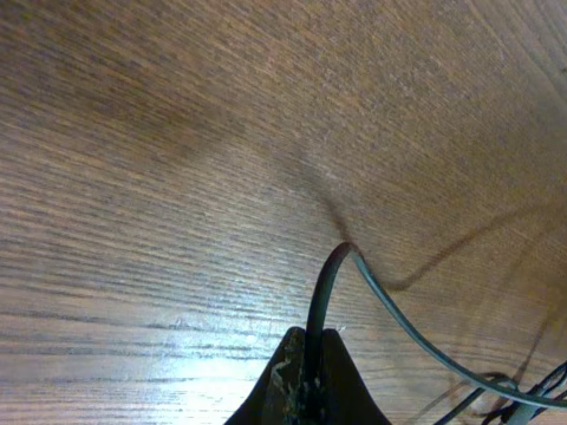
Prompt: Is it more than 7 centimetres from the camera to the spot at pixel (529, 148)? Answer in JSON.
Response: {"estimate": true}

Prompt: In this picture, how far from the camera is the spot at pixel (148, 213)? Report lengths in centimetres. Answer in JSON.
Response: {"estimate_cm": 11.5}

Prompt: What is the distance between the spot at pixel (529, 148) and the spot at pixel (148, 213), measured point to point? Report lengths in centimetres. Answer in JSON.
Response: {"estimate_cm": 17.6}

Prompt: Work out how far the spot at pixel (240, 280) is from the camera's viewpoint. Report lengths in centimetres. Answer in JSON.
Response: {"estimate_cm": 13.5}

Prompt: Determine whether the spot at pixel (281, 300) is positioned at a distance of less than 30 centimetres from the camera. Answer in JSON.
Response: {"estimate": true}

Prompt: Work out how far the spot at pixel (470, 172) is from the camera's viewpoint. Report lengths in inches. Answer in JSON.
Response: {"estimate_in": 6.6}

